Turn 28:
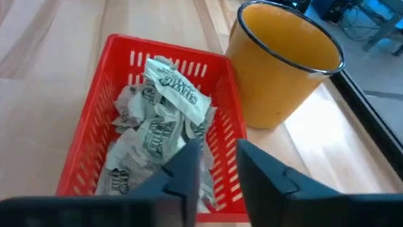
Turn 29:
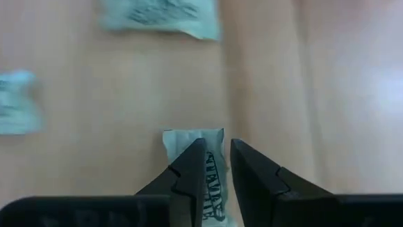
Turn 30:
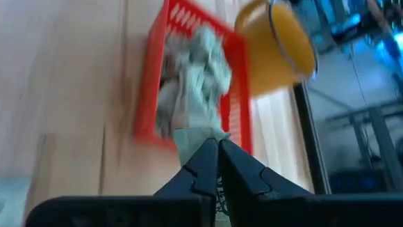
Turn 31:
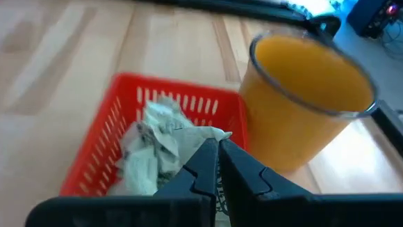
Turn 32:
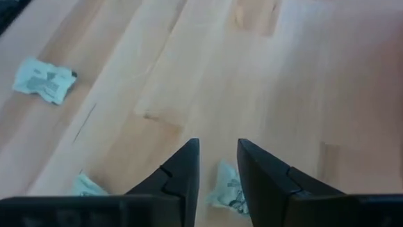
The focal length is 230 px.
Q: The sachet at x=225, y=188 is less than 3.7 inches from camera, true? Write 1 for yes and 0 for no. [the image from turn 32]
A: 0
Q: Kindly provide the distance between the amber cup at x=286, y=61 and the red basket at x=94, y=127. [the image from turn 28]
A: 5.8 inches
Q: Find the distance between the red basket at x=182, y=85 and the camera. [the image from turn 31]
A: 7.7 inches
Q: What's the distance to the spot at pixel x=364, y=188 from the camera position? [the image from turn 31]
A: 9.1 inches
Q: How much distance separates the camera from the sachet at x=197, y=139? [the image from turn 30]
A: 4.3 inches
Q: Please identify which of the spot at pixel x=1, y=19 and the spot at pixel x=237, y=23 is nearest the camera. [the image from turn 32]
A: the spot at pixel x=237, y=23
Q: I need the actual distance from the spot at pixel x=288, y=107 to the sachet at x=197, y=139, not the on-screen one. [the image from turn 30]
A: 13.6 inches
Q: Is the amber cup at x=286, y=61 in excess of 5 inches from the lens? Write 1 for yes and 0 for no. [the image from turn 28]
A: 1
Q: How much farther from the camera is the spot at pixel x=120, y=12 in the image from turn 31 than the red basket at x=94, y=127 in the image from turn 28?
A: 8.8 inches
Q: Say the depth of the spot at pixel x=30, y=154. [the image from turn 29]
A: 4.1 inches
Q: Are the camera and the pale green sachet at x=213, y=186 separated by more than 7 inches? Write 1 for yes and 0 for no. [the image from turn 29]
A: 0
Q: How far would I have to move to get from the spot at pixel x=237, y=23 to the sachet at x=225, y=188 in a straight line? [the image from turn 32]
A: 5.4 inches
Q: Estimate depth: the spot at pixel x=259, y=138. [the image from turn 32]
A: 5.8 inches
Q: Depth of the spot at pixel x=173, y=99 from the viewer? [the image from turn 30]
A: 8.1 inches
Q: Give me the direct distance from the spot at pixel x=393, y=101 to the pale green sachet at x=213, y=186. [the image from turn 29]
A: 4.3 inches
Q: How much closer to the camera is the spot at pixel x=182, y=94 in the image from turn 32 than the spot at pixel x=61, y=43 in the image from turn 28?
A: 3.1 inches
